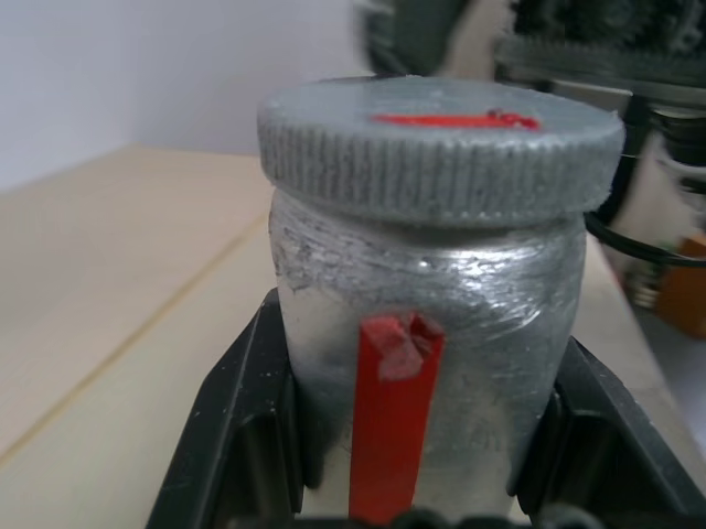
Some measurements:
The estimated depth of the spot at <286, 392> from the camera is 6.1 centimeters.
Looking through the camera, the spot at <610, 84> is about 9.8 centimeters away.
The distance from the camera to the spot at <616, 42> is 9.4 centimeters.
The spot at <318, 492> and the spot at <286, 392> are 2.1 centimeters apart.
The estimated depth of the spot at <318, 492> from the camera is 6.9 centimeters.
